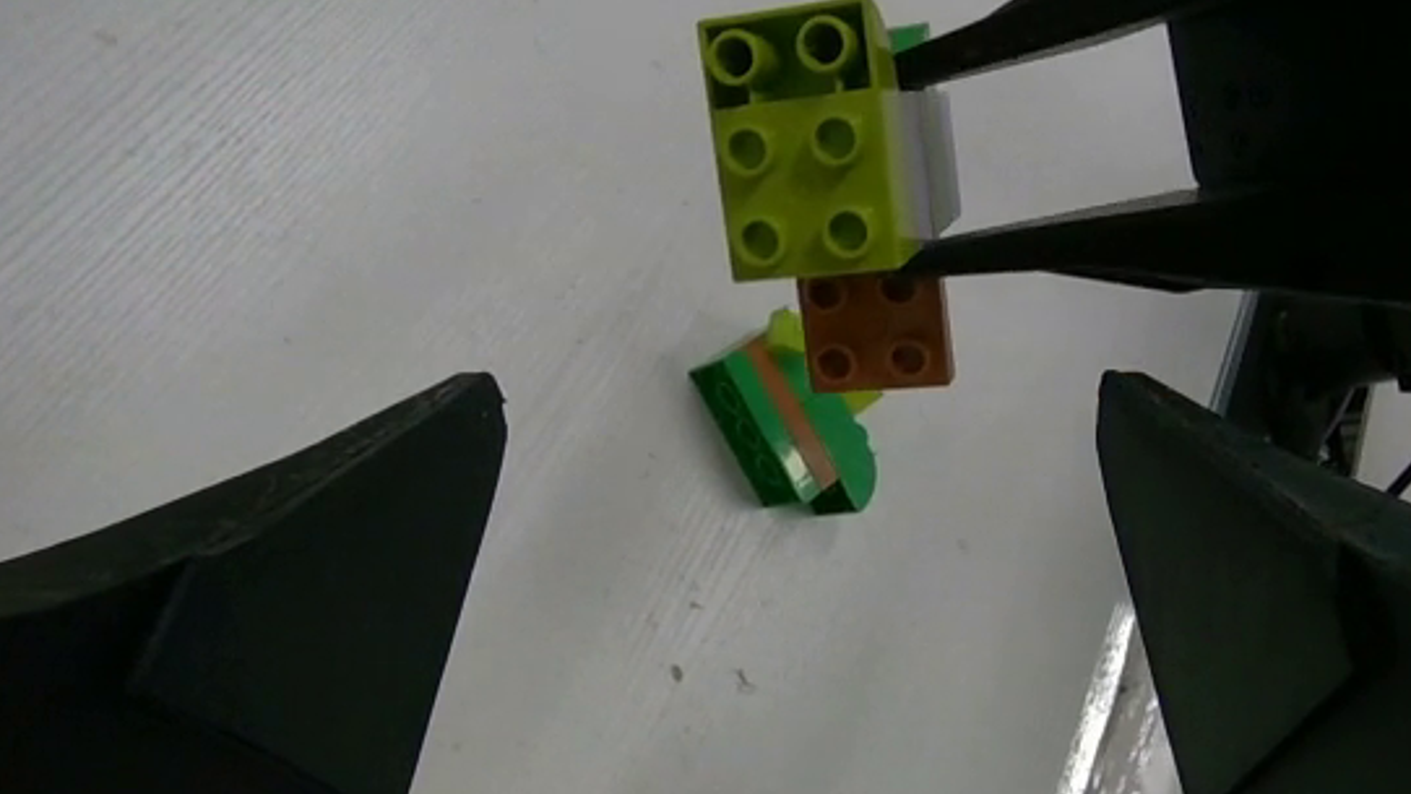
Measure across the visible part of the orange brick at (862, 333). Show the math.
True span ≈ 3.2 cm
Endpoints: (805, 339), (947, 326)
Span in the image = sqrt((947 - 805)^2 + (339 - 326)^2) = 143 px
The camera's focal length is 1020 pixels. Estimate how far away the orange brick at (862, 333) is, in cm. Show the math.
Depth = focal length * true span / span in the image = 1020 * 3.2 / 143 = 22.8 cm
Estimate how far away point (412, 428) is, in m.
0.122
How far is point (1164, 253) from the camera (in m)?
0.179
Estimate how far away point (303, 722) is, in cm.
9.7
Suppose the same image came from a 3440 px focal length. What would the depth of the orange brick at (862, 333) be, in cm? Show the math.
Depth = focal length * true span / span in the image = 3440 * 3.2 / 143 = 77.0 cm
